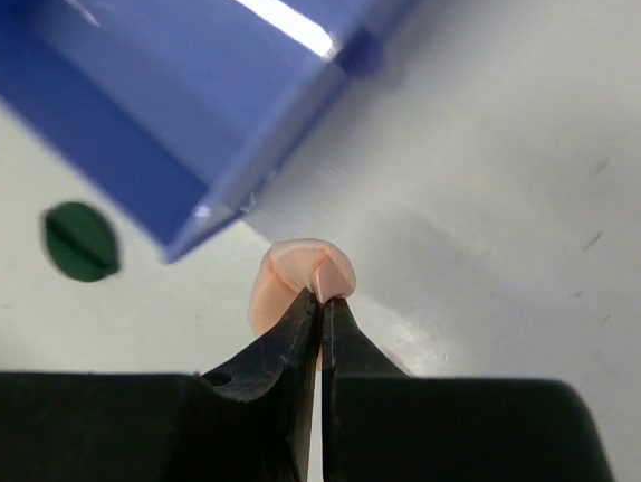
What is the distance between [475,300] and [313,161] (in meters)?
0.12

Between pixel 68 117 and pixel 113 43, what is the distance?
2.16 inches

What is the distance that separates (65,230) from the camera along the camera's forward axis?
282 mm

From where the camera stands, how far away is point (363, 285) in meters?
0.25

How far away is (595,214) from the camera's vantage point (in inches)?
8.14

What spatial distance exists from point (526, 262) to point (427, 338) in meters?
0.07

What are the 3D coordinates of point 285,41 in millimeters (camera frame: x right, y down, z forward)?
(-17, -98, 215)

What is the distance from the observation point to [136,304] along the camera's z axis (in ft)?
0.95

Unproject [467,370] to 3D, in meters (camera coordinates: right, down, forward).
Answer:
(0.084, 0.074, 0.247)

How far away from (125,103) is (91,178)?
0.08m

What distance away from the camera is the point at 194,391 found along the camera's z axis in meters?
0.04

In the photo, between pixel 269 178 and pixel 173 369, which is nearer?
pixel 269 178

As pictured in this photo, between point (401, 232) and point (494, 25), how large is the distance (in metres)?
0.11

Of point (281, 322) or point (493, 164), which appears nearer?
point (281, 322)

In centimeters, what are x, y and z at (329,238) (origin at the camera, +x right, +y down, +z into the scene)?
(0.5, -0.1, 24.4)

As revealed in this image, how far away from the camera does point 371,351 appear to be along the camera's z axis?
3.56 inches

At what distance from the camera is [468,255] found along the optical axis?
0.23 metres

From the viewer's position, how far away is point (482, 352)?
0.24 m

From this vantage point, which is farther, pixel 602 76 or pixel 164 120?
pixel 164 120

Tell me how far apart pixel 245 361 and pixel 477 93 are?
0.575 ft

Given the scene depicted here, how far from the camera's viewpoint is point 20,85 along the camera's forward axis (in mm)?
204

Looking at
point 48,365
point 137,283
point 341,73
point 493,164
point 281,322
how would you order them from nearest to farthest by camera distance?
point 281,322 → point 341,73 → point 493,164 → point 137,283 → point 48,365

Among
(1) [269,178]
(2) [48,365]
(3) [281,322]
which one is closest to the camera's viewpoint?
(3) [281,322]
